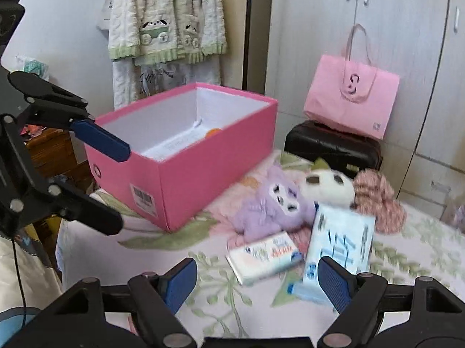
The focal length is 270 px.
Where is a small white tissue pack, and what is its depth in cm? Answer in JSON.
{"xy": [265, 257], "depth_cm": 30.4}
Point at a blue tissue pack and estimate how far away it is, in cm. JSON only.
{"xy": [339, 239], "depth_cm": 30.5}
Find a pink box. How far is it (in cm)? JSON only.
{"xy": [194, 177], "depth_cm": 34.0}
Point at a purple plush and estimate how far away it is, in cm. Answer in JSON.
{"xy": [274, 204], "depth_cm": 34.6}
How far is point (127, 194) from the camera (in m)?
0.35
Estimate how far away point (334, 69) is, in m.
0.90
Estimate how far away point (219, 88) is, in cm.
52.1
